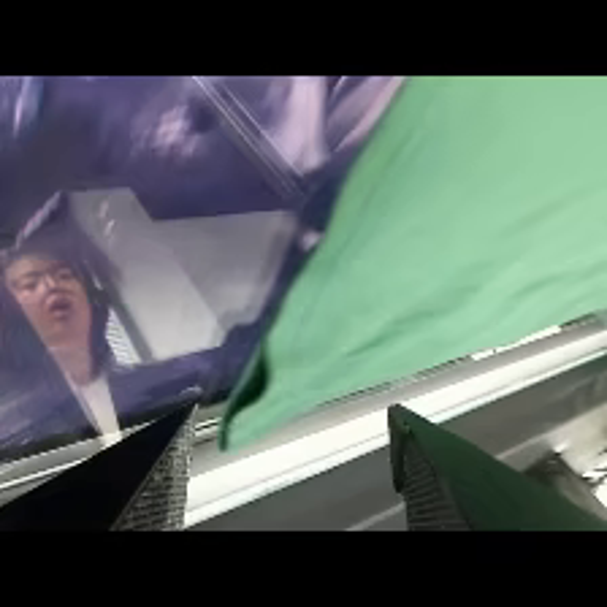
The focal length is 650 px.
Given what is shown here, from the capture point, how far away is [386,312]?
277 mm

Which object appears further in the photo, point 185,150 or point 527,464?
point 527,464

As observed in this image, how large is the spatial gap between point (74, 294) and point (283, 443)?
16.8 cm

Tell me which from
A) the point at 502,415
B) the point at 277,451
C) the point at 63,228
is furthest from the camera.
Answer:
the point at 502,415

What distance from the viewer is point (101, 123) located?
5.57 inches

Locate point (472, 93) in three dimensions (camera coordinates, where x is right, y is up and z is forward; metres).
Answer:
(0.059, 0.069, 0.202)

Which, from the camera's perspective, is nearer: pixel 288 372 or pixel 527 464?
pixel 288 372

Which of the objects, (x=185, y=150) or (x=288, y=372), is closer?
(x=185, y=150)

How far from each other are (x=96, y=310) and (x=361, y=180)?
3.54 inches

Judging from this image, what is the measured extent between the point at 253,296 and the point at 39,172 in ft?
0.30

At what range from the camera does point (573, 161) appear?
267 millimetres

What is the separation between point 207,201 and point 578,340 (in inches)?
14.53

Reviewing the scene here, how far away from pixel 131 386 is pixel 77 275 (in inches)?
2.33

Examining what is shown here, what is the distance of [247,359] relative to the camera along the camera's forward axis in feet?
0.80

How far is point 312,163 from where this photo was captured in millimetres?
187

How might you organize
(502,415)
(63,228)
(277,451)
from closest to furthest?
(63,228), (277,451), (502,415)

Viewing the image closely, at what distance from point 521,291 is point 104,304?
23.6 centimetres

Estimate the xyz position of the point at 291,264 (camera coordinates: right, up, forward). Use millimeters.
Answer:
(2, 17, 216)

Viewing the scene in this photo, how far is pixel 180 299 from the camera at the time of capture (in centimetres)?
19.8

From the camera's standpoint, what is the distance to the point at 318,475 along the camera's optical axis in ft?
1.17

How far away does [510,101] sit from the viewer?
21.5 centimetres

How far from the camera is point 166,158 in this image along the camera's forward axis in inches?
6.22

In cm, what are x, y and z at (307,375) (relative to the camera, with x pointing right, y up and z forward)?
(1.0, -2.6, 27.9)
